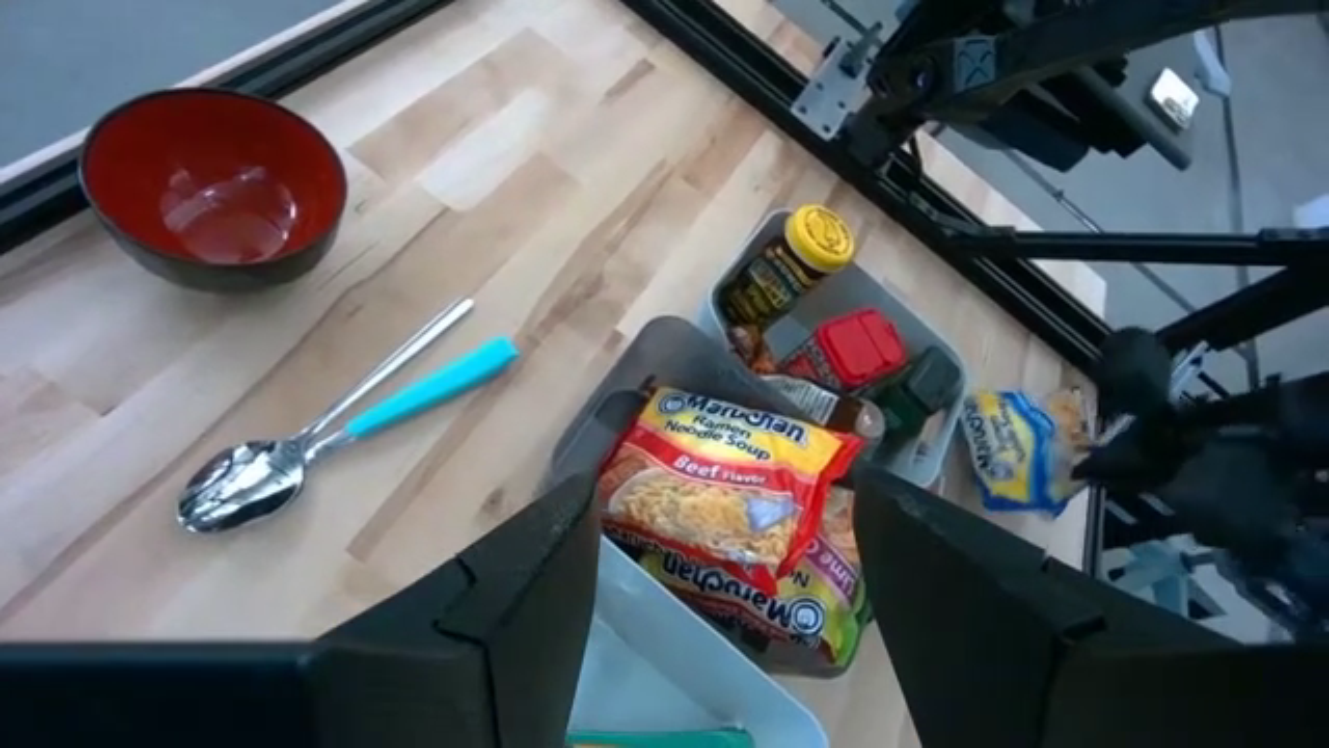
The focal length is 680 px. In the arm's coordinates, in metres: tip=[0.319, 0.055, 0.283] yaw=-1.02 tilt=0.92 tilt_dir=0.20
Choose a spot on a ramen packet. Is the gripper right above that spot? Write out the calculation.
Ramen packet: pixel (727, 489)
Where the gripper would land: (457, 665)
Offset right in the image ≈ 0.122 m
Offset up in the image ≈ 0.089 m
Image right, in the arm's axes = (cos(yaw), sin(yaw)) = (cos(-1.02), sin(-1.02)) = (0.523, -0.852)
Image up, in the arm's axes = (-sin(yaw), cos(yaw)) = (0.852, 0.523)
Move = offset right × image right + offset up × image up = 0.122 × (0.523, -0.852) + 0.089 × (0.852, 0.523) = (0.140, -0.057) m
Target = tip + move = (0.319, 0.055) + (0.140, -0.057) = (0.459, -0.002) m
Distance to move = √(0.140² + (-0.057)²) = 0.151 m
Lined up (within 0.02 m)? 0.151 ≥ 0.02, so no
